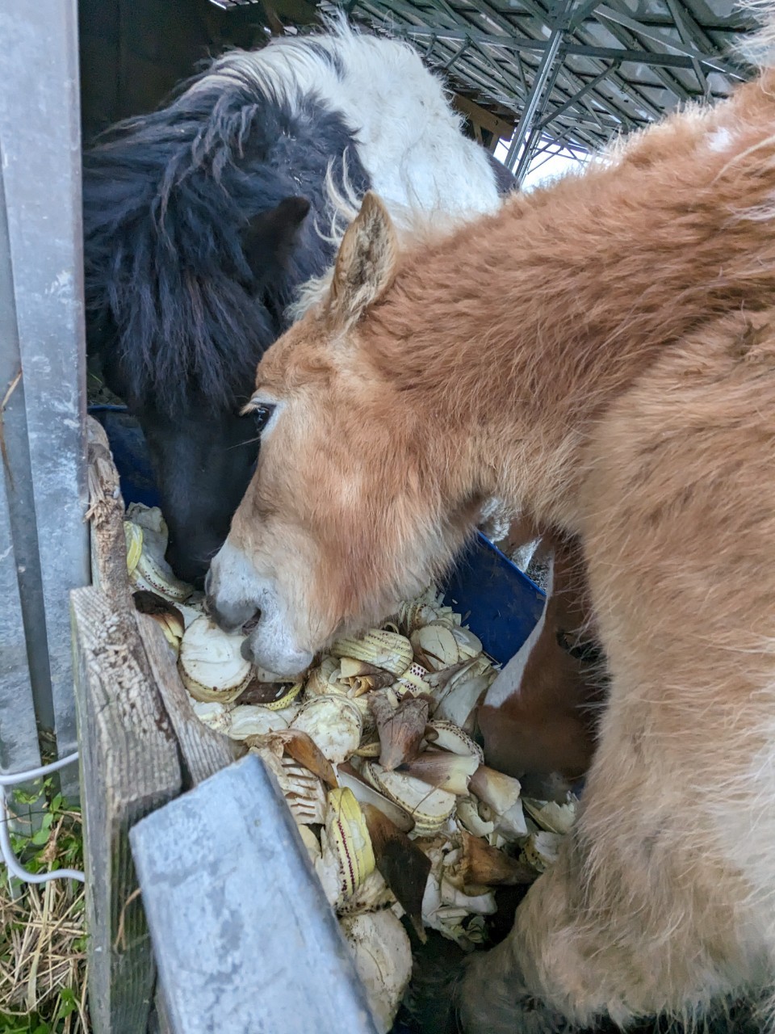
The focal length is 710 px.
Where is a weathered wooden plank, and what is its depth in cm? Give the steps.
Pixel: (155, 646)
Edges: (87, 420), (205, 776)
Apparent span = √((205 − 87)² + (776 − 420)²) = 375 px
Actual span ≈ 35.0 cm
Distance = focal length × actual span ÷ apparent span = 710 × 35.0 ÷ 375 = 66.3 cm
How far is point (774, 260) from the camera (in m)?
0.593
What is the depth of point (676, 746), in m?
0.570
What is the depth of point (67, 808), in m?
0.839
